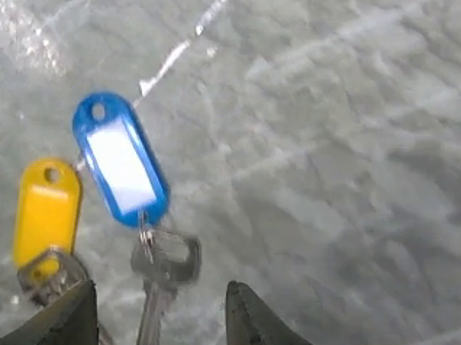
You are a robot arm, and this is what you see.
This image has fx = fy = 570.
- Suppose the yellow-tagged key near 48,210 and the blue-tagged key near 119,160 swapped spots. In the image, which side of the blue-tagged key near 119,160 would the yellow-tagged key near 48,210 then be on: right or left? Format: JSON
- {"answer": "right"}
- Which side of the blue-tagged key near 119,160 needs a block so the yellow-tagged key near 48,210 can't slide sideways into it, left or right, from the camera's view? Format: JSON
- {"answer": "left"}
